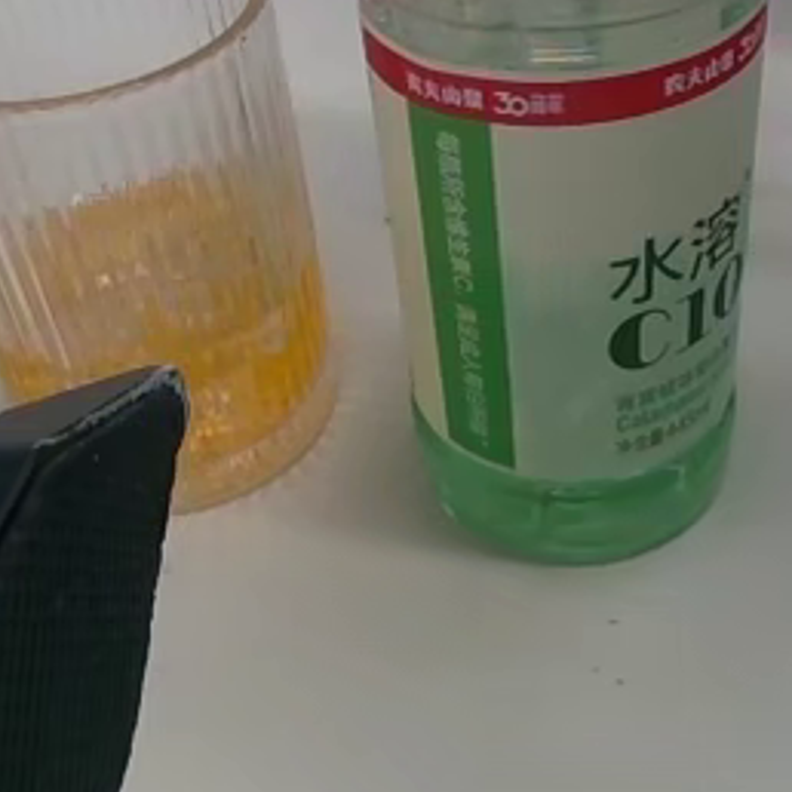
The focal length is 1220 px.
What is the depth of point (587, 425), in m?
0.205
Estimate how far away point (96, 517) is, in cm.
7.9
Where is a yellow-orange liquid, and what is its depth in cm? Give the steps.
Position in the image: (188, 311)
Endpoints: (5, 380), (323, 312)
Apparent span = sqrt((323 - 5)**2 + (380 - 312)**2) = 325 px
Physical span ~ 6.3 cm
Distance = focal length * physical span / apparent span = 1220 * 6.3 / 325 = 23.6 cm
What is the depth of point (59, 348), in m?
0.223
